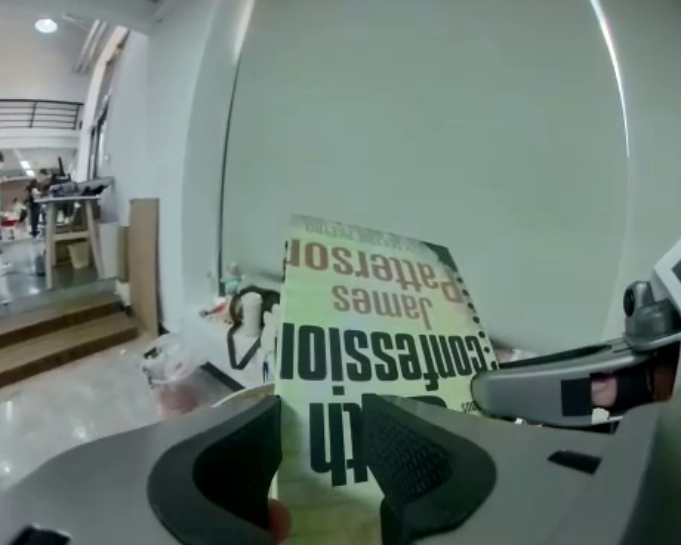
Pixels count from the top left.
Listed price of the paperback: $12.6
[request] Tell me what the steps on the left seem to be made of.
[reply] Wood, or a wood-look material
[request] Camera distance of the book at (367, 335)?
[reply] 125mm
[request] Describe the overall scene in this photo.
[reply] A gripper with dark padded jaws is in front of an upside-down book with a pale green cover, and another gripper reaches in from the right. Behind them is a plain pale wall or panel, with a cluttered white surface beside it. On the left, a few steps lead up to a bright indoor area with a tall table.
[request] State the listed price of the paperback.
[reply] The listed price of the paperback is $12.6.
